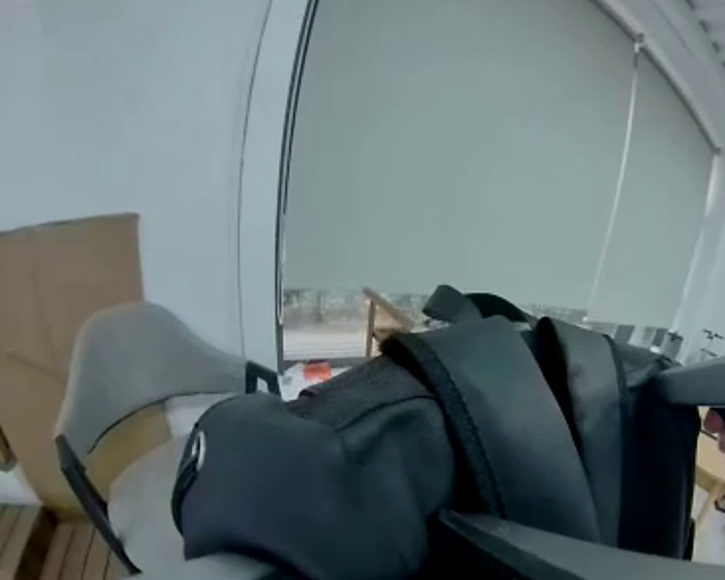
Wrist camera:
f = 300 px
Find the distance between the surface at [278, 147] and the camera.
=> 0.80 meters.
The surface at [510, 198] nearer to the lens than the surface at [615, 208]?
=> Yes.
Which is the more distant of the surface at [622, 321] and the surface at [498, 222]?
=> The surface at [622, 321].
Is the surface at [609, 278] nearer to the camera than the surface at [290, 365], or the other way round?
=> The surface at [290, 365].
